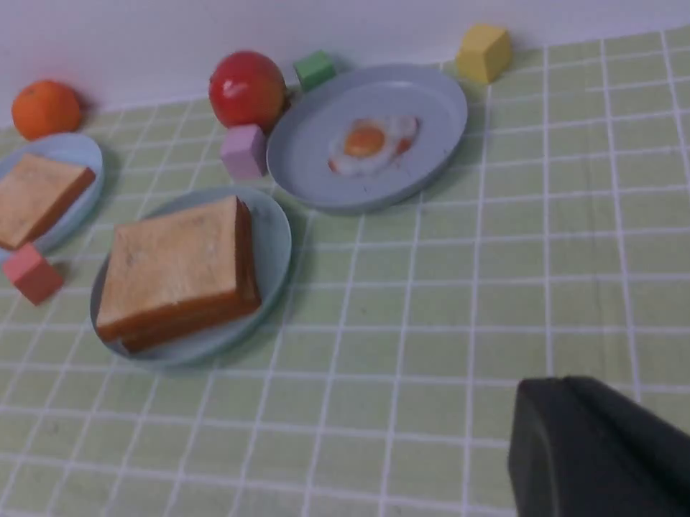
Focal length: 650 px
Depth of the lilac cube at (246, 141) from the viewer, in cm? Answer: The depth is 61cm.
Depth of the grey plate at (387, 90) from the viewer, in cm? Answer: The depth is 64cm.
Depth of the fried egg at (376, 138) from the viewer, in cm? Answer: The depth is 59cm.
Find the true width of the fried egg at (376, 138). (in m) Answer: About 0.08m.
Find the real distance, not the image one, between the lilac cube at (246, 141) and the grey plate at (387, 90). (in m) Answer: Straight line: 0.15m.
